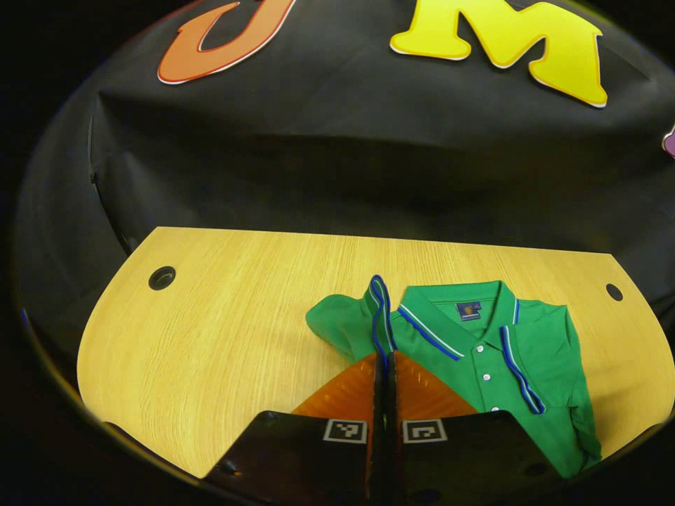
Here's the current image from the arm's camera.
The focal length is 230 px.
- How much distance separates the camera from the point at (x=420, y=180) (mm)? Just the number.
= 268
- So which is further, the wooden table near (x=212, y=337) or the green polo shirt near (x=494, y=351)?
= wooden table
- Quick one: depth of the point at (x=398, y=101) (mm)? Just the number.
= 197
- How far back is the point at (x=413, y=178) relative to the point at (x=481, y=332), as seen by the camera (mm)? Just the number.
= 63
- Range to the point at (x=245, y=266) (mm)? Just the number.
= 315
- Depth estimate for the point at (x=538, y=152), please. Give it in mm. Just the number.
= 185
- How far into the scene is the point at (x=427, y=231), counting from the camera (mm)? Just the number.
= 327
